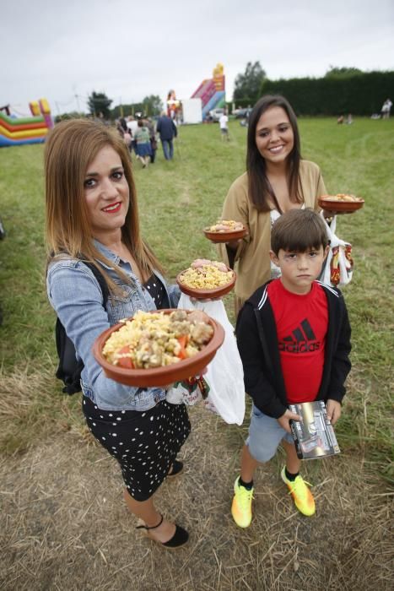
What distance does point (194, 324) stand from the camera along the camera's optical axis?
1057 mm

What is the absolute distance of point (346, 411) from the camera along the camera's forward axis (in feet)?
8.79

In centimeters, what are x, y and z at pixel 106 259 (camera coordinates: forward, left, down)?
(136, 39, -16)

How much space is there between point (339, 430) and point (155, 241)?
4.69 m

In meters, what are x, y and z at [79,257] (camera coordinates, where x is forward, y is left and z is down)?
(1.27, 0.47, -0.15)

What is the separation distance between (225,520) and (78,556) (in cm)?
96

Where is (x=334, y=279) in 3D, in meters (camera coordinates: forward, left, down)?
(2.28, -1.00, -0.12)

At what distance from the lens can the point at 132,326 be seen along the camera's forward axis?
1.09m

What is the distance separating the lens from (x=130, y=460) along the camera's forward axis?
5.07 ft

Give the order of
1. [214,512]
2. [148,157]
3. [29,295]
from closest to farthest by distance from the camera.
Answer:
1. [214,512]
2. [29,295]
3. [148,157]

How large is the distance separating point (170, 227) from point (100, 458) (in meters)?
5.29

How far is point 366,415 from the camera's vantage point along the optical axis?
256 cm

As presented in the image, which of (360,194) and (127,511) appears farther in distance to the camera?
(360,194)

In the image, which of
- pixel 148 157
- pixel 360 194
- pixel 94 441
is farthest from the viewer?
pixel 148 157

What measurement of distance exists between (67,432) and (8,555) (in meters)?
0.86

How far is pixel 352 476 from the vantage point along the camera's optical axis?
224 cm

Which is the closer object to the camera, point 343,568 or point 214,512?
point 343,568

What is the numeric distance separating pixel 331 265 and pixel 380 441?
4.54 feet

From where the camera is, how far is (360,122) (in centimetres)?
2353

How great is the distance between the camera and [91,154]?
128cm

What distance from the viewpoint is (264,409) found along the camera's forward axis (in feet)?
5.72

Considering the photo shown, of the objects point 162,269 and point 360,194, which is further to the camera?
point 360,194

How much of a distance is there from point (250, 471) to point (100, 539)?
107 cm
